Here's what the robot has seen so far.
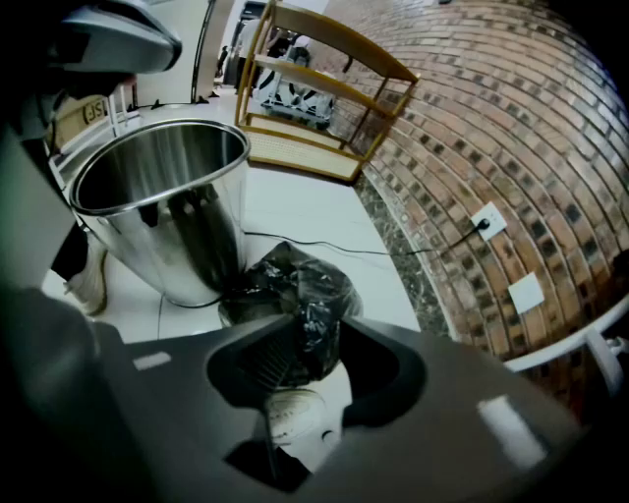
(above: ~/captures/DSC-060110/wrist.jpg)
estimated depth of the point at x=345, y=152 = 661 millimeters
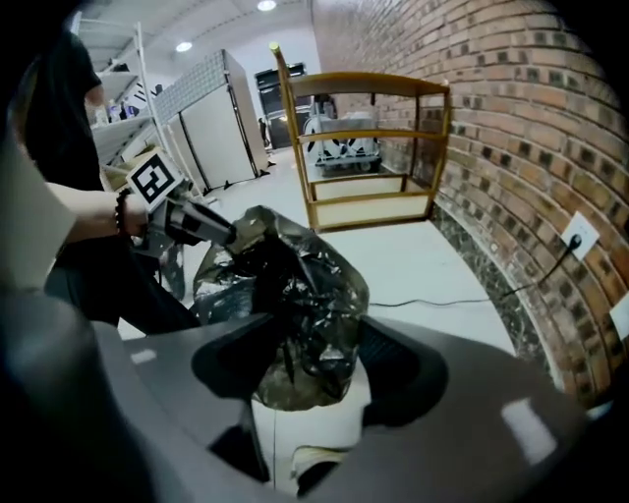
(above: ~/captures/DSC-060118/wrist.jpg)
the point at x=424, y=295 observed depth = 447 millimeters
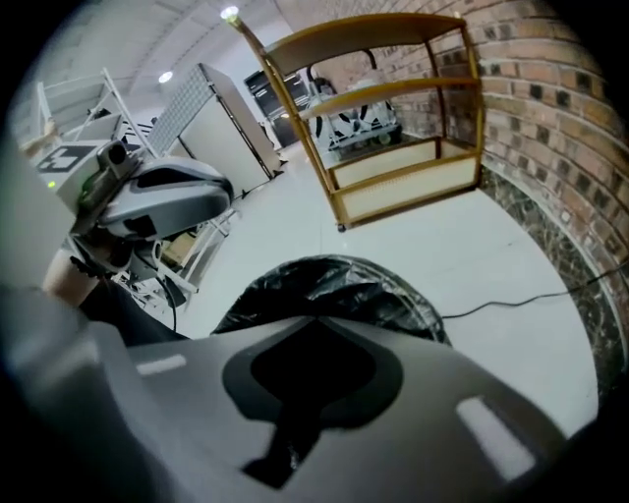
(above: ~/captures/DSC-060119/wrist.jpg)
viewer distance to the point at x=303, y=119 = 334 millimeters
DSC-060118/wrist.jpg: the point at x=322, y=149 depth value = 1210 millimeters
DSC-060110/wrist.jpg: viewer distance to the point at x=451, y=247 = 406 millimeters
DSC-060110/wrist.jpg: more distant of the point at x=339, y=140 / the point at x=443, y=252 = The point at x=339, y=140
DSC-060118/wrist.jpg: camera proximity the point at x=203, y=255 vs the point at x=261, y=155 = The point at x=203, y=255
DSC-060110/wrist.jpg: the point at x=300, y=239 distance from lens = 497 millimeters
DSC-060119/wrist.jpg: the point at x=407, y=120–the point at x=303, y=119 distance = 1008 millimeters
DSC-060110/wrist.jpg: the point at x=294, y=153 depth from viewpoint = 613 millimeters
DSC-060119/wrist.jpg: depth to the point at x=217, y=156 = 1603 millimeters
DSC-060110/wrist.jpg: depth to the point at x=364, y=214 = 745 millimeters
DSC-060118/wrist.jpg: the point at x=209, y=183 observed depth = 1938 millimeters
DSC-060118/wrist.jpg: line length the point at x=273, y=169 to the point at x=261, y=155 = 318 millimeters
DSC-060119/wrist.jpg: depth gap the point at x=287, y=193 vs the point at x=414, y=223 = 761 millimeters
